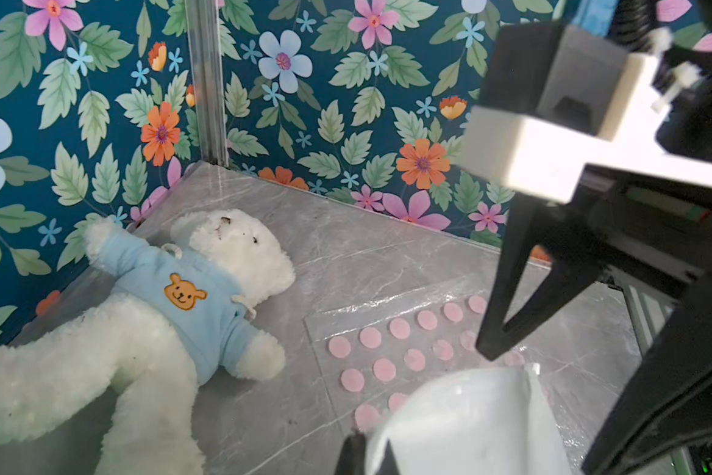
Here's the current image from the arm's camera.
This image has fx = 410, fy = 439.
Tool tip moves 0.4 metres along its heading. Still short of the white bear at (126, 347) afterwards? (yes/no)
No
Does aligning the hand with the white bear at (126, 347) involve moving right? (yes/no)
No
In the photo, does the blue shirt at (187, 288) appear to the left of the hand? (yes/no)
Yes
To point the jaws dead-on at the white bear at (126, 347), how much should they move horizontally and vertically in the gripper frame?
0.215 metres to the left, then 0.164 metres down
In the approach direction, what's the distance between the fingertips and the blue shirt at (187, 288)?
Around 0.269 metres
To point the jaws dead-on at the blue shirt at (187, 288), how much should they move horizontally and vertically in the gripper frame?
0.181 metres to the left, then 0.147 metres down
